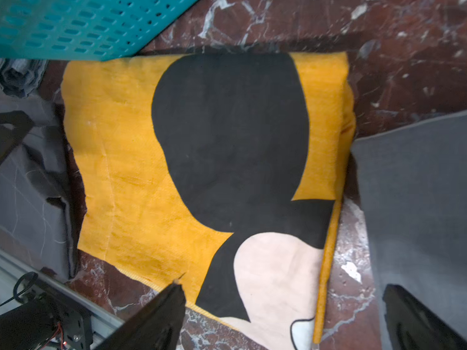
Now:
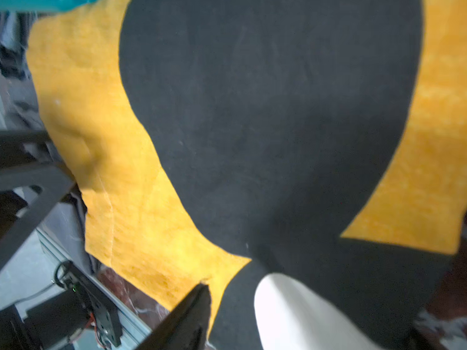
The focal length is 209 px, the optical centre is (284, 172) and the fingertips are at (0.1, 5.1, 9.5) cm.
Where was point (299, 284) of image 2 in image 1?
[271, 233]
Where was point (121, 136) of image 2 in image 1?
[139, 149]
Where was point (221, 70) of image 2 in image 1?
[225, 118]
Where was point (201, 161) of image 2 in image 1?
[201, 168]
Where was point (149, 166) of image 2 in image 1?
[158, 172]
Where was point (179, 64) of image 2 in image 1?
[195, 109]
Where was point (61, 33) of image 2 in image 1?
[99, 76]
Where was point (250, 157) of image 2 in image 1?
[237, 165]
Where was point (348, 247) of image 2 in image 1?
[295, 205]
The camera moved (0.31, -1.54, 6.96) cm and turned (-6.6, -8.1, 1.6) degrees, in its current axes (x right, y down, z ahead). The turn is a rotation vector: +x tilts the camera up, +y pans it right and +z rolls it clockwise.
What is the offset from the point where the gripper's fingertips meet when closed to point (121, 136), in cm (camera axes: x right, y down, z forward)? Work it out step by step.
Same point in image 1: (139, 149)
Lens distortion: small
With the camera's turn undone = (139, 149) rotated by (6.6, 8.1, -1.6) degrees = (176, 131)
Parallax in x = 176 - 121 = 55 px
Pixels from centre = 176 - 284 = -108 px
Depth = (focal length * move right - pixels from centre * move ahead) / parallax = (209 * 0.31 - (-108) * 6.96) / 55 = (64.79 - (-751.68)) / 55 = 816.47 / 55 = 14.8 cm
Right of the camera ~ -11.5 cm
Down from the camera ~ -2.4 cm
Offset = (right, down, depth) - fingertips = (-11.5, -2.4, 14.8) - (0.1, 5.1, 9.5) = (-11.6, -7.5, 5.3) cm
Would closing now pinch that exact spot? no
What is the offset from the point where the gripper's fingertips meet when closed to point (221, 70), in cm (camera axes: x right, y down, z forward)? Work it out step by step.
Same point in image 1: (225, 118)
Lens distortion: small
With the camera's turn undone = (225, 118) rotated by (6.6, 8.1, -1.6) degrees = (253, 95)
Parallax in x = 253 - 221 = 32 px
Pixels from centre = 253 - 284 = -31 px
Depth = (focal length * move right - pixels from centre * move ahead) / parallax = (209 * 0.31 - (-31) * 6.96) / 32 = (64.79 - (-215.76)) / 32 = 280.55 / 32 = 8.8 cm
Right of the camera ~ -2.6 cm
Down from the camera ~ -4.0 cm
Offset = (right, down, depth) - fingertips = (-2.6, -4.0, 8.8) - (0.1, 5.1, 9.5) = (-2.7, -9.1, -0.7) cm
Would closing now pinch that exact spot? no
